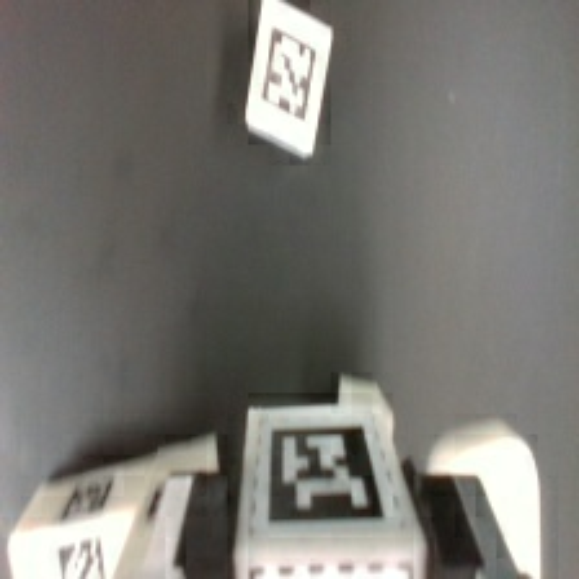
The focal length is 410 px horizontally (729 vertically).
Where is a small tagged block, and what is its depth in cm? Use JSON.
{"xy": [293, 47], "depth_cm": 17.9}
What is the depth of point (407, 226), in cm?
22.1
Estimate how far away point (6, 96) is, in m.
0.198
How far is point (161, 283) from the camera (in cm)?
21.2
